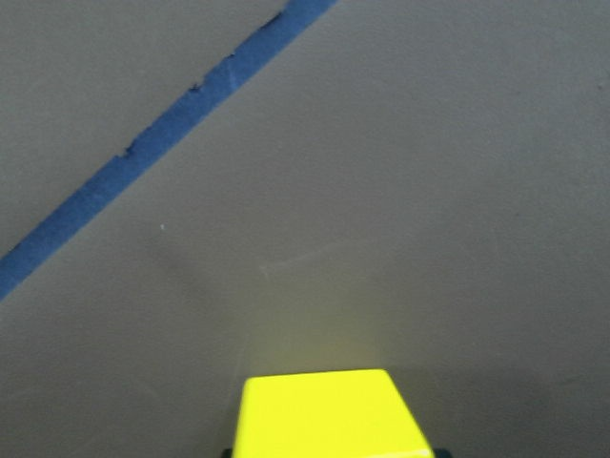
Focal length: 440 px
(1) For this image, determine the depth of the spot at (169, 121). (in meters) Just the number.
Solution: 0.142
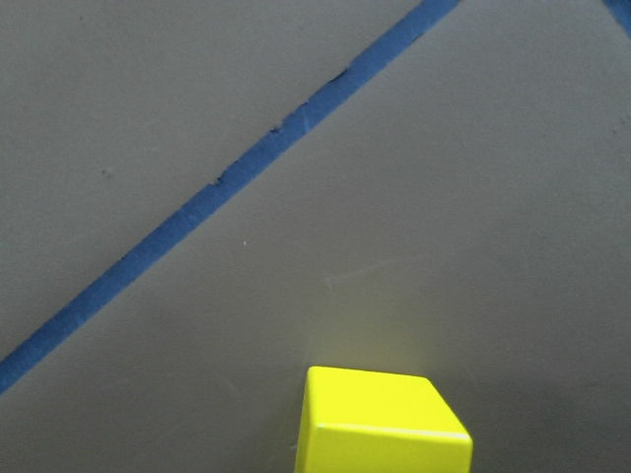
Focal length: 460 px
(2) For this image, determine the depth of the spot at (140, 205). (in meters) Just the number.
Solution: 0.178
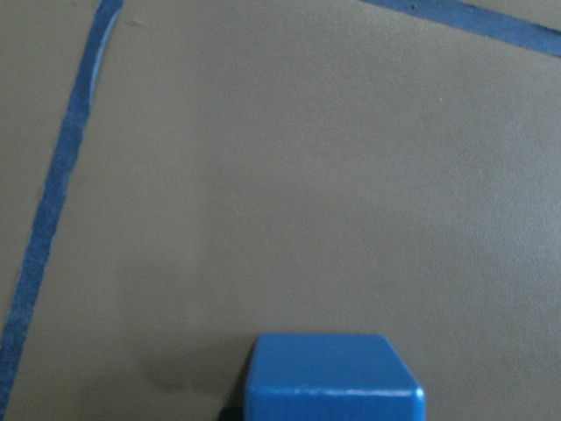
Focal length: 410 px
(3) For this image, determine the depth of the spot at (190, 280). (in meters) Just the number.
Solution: 0.160
